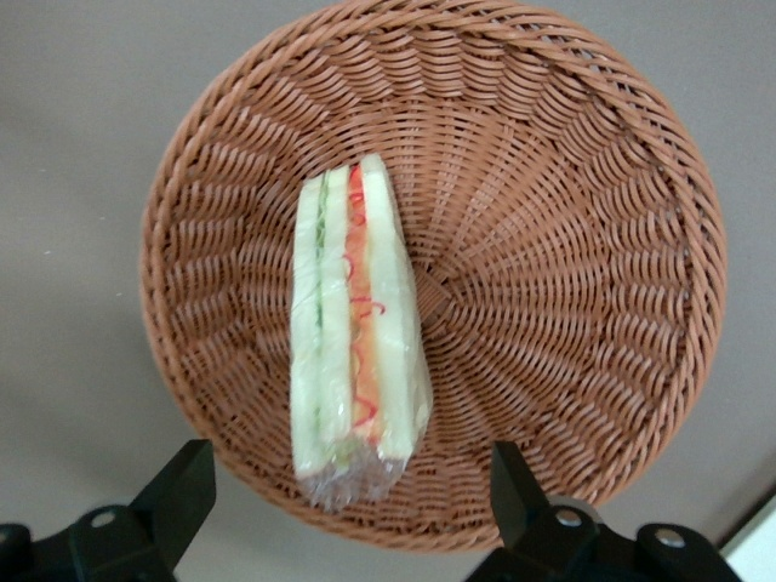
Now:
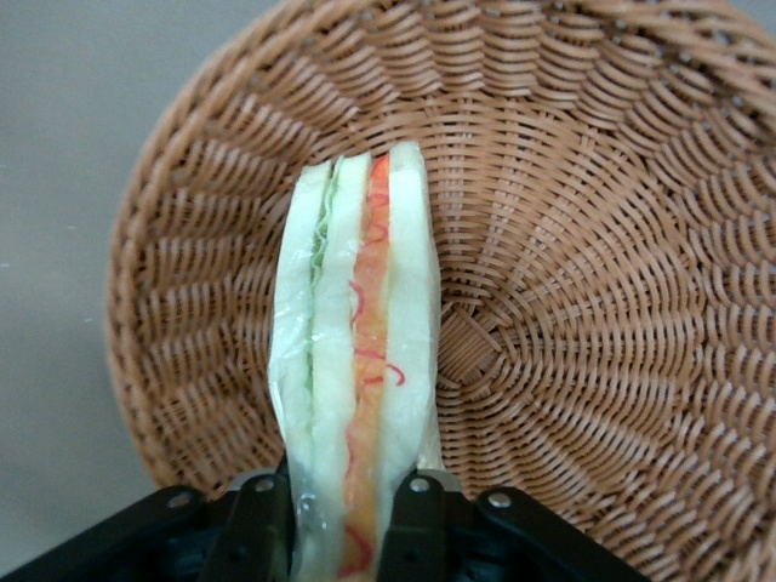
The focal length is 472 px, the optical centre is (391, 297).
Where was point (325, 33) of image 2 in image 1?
[299, 59]
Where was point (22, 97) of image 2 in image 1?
[58, 114]
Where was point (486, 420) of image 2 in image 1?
[444, 355]
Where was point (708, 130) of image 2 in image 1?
[589, 119]
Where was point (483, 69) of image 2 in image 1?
[423, 78]
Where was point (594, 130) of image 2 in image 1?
[513, 120]
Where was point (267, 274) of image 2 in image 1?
[264, 247]
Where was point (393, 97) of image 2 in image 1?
[356, 102]
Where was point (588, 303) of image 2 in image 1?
[516, 256]
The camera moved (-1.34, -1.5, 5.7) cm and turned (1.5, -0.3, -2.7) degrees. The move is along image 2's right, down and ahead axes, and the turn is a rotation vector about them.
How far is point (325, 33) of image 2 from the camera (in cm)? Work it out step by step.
Same point in image 1: (299, 59)
Lens distortion: small
Without the rotation = (299, 59) rotated by (-1.5, 0.3, 2.7) degrees = (314, 71)
Shift in y = 71 - 33 = 38 px
Pixels from centre = 71 - 297 = -226 px
Depth = (focal length * move down - pixels from centre * move ahead) / shift = (472 * (-1.5) - (-226) * 5.7) / 38 = (-708 - (-1288.2)) / 38 = 580.2 / 38 = 15.3 cm
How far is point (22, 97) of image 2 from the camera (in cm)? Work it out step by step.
Same point in image 1: (58, 114)
Lens distortion: small
Without the rotation = (58, 114) rotated by (-1.5, 0.3, 2.7) degrees = (74, 114)
Shift in x = 74 - 22 = 52 px
Pixels from centre = 74 - 391 = -317 px
Depth = (focal length * move right - pixels from centre * move ahead) / shift = (472 * (-1.34) - (-317) * 5.7) / 52 = (-632.48 - (-1806.9)) / 52 = 1174.42 / 52 = 22.6 cm
